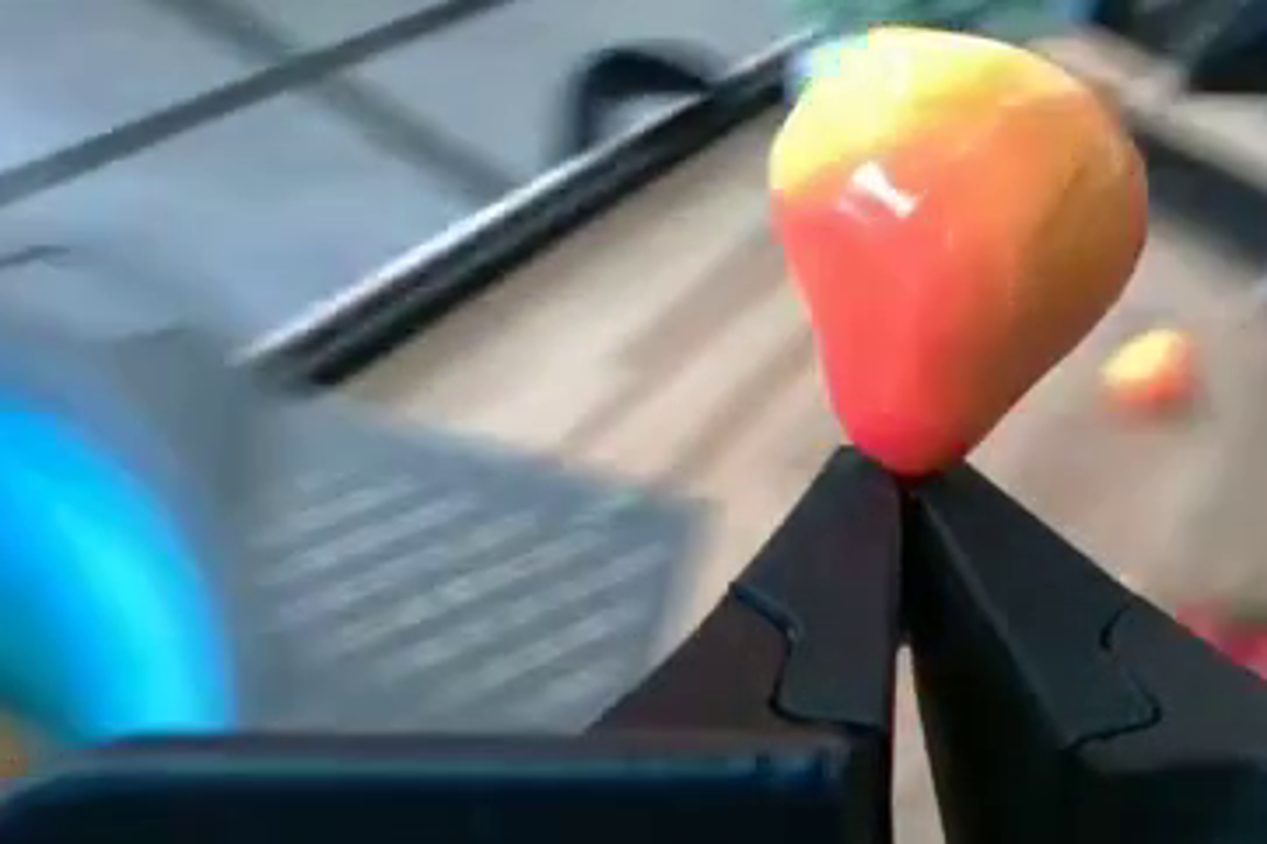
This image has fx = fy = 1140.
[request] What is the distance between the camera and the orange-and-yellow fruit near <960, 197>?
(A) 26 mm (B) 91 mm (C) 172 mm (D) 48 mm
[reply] B
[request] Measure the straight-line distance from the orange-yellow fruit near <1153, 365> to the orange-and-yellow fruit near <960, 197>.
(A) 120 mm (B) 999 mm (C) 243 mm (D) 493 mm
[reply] D
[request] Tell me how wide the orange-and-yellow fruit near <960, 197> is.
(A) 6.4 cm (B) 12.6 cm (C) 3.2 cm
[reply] C
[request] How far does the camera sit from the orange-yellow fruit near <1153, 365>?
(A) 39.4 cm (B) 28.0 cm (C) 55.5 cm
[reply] C
